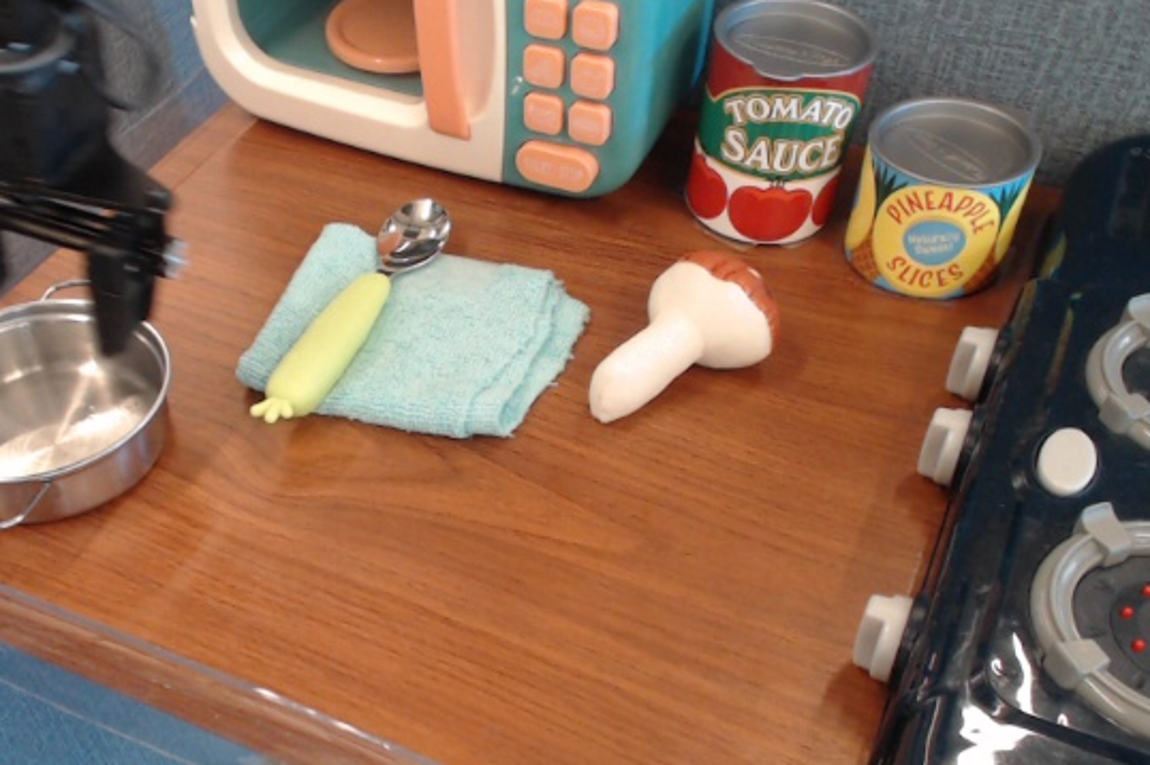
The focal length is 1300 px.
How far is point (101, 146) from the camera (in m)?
0.43
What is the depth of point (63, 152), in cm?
41.2
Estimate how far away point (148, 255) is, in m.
0.42
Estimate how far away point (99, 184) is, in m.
0.41
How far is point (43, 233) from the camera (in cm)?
43.3
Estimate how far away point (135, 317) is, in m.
0.46
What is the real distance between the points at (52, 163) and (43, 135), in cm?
1.1
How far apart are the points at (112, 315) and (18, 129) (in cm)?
6.8
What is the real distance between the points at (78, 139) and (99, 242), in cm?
3.4
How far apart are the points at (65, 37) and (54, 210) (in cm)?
6.4
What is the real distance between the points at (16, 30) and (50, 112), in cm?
3.0
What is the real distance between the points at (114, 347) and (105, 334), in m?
0.006
